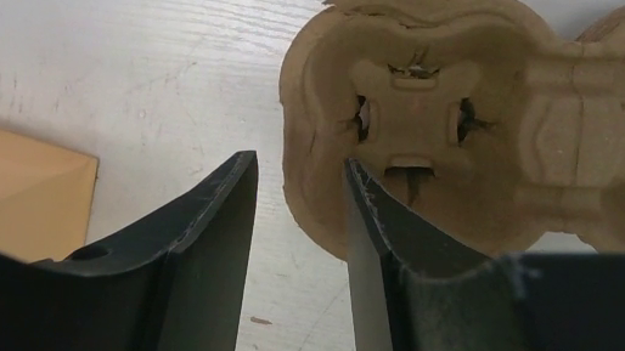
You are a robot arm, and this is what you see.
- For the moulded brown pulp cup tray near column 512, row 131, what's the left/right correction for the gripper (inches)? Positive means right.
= +3.1
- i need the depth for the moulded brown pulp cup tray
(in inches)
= 7.1
